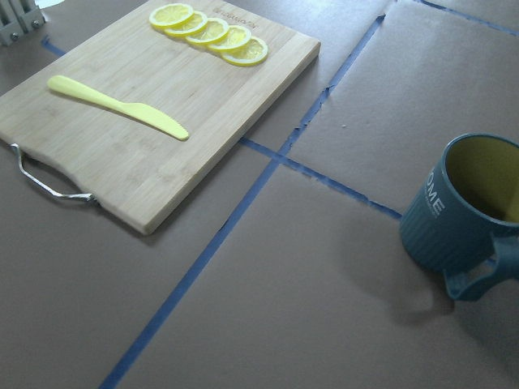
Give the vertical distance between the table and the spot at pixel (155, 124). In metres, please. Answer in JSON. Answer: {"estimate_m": 0.017}
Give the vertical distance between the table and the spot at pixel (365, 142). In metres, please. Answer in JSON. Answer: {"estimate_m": 0.000}
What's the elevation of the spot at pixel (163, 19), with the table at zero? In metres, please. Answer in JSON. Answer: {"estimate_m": 0.022}
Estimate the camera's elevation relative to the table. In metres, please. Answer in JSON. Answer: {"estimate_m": 0.303}
